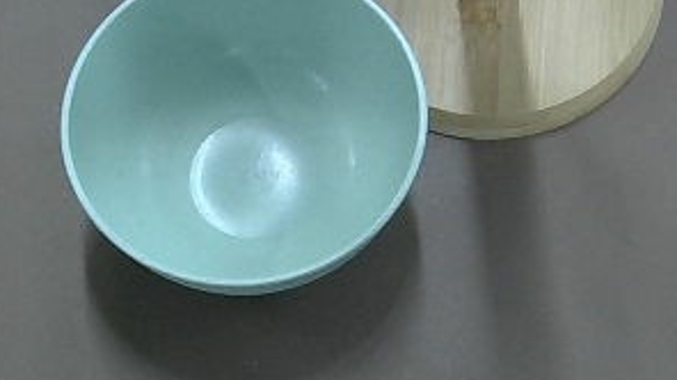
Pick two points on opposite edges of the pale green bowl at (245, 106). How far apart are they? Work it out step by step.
Actual span ~ 13.0 cm
Opposite edges: (123, 2), (364, 243)
Span in the image = sqrt((364 - 123)**2 + (243 - 2)**2) = 341 px
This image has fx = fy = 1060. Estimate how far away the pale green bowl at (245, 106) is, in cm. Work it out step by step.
Depth = focal length * actual span / span in the image = 1060 * 13.0 / 341 = 40.4 cm
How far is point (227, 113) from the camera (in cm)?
43.3
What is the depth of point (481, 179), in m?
0.43
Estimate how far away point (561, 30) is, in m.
0.44
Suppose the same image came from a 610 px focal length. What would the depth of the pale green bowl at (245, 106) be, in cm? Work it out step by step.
Depth = focal length * actual span / span in the image = 610 * 13.0 / 341 = 23.3 cm
